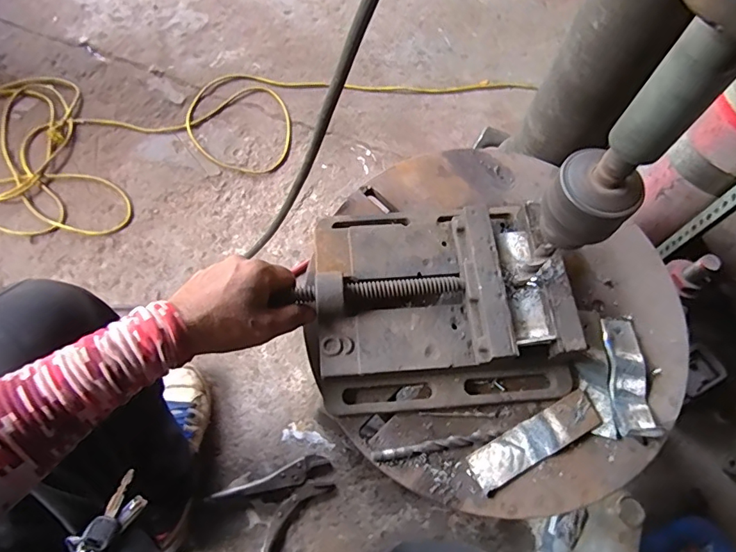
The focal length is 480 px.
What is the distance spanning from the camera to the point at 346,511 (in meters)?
0.788

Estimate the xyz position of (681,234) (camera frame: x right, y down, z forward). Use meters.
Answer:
(0.541, -0.072, 0.828)

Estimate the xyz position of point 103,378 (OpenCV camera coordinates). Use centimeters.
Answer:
(-18.9, 7.3, 34.3)

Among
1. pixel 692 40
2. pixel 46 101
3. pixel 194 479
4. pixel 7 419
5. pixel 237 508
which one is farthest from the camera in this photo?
pixel 46 101

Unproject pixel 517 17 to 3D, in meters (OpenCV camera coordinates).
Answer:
(0.404, -0.699, 1.287)

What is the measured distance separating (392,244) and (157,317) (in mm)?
227

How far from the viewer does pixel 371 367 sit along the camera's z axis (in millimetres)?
433

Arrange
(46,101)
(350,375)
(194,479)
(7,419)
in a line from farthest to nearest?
(46,101) > (194,479) > (350,375) > (7,419)

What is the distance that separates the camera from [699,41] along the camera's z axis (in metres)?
0.203

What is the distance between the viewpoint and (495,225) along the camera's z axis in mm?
497

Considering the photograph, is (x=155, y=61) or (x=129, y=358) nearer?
(x=129, y=358)

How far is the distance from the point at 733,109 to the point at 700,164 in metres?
0.103

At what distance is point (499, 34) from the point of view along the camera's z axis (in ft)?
4.099

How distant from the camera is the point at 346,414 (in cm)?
44.5

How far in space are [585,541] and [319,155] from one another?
84.6 cm

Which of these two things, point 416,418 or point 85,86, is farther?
point 85,86

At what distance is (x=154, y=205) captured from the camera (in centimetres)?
100.0

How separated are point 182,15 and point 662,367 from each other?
4.286 feet

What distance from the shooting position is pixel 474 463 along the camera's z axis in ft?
1.419

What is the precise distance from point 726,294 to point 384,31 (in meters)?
0.956

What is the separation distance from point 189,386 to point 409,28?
1.005 metres

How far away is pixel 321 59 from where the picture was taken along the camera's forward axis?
1.182 metres

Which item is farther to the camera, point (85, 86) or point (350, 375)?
point (85, 86)
